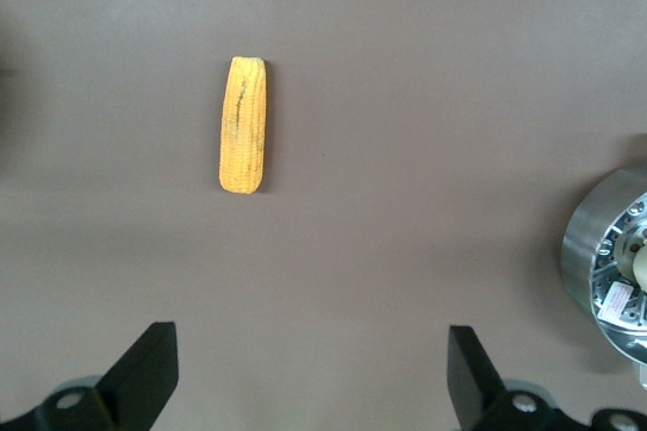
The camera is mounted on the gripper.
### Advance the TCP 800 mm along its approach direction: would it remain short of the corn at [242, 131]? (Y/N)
N

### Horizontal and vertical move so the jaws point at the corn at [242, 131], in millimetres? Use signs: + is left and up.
(101, 60)

